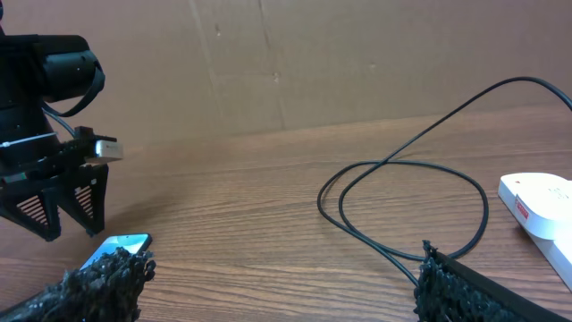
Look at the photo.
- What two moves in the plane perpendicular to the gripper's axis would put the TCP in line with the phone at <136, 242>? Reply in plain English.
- The in-plane displacement from the gripper axis to the phone at <136, 242> amounts to 20.1 cm to the left and 19.3 cm down.
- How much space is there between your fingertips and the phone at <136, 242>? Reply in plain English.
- Measured at the fingertips, my distance to the phone at <136, 242> is 36.4 cm.
